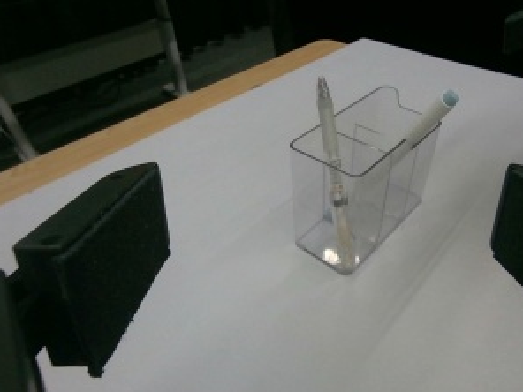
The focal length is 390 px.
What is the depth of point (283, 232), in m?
0.351
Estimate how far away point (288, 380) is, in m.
0.250
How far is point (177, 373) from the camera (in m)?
0.255
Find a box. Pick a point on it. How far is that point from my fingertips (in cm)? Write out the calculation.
Where the fingertips would meet: pixel (336, 206), depth ≈ 11.2 cm
Box: pixel (364, 175), depth ≈ 24.7 cm
Forward = object depth - fingertip depth = 24.7 - 11.2 = 13.5 cm
Right of the fingertips ≈ 3.0 cm
Down from the fingertips ≈ -1.7 cm
Distance = √(forward² + right² + down²) = √(13.5² + 3.0² + (-1.7)²) = 13.9 cm
